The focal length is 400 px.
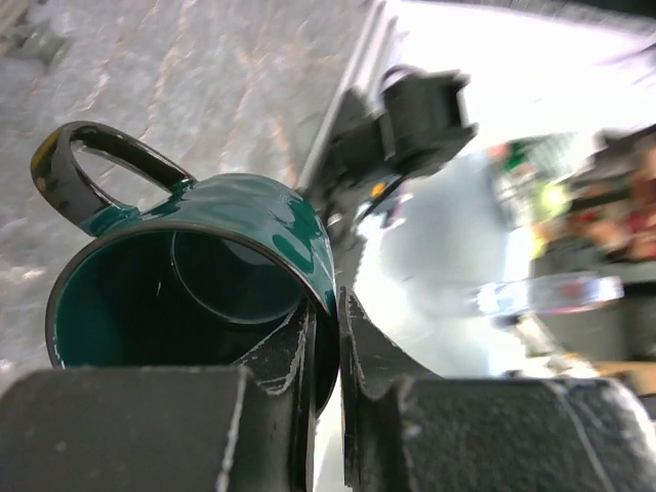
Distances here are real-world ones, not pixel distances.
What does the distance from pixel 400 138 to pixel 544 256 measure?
321.6 centimetres

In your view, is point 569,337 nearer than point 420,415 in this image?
No

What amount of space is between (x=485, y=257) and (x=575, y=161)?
300 millimetres

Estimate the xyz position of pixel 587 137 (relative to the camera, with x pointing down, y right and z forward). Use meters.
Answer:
(-0.228, 0.528, 0.827)

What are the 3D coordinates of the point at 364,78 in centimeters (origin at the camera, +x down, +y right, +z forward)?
(-22.5, 4.0, 53.2)

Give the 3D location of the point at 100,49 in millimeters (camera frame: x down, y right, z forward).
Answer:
(-145, -171, 291)

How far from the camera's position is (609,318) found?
4.063 metres

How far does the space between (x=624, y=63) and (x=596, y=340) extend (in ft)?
14.025

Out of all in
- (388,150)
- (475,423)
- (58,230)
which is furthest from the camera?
(388,150)

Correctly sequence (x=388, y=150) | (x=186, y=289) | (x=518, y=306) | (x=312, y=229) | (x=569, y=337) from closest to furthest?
(x=312, y=229) → (x=186, y=289) → (x=388, y=150) → (x=518, y=306) → (x=569, y=337)

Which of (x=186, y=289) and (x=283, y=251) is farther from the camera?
(x=186, y=289)

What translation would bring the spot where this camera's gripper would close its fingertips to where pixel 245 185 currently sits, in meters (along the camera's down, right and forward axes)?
(-0.043, -0.033, 0.010)

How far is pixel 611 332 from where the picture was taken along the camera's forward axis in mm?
4203

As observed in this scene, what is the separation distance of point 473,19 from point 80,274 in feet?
2.150

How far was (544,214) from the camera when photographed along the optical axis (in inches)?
96.50

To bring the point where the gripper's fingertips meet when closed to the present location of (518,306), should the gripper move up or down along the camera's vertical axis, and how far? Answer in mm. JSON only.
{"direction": "down", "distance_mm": 79}

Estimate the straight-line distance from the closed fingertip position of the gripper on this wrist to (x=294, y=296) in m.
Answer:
0.042

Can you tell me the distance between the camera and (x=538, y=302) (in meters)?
0.630

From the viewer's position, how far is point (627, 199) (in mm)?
2875

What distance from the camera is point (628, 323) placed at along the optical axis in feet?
12.901

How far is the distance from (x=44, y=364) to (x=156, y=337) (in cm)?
12.5

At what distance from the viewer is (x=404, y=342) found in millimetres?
494

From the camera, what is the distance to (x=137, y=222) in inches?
4.43

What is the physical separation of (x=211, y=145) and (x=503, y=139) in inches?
10.65

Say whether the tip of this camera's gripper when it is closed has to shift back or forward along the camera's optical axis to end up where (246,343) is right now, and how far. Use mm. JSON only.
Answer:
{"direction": "forward", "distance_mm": 35}

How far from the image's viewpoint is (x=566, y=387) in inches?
1.33

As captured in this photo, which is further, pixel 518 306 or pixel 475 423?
pixel 518 306
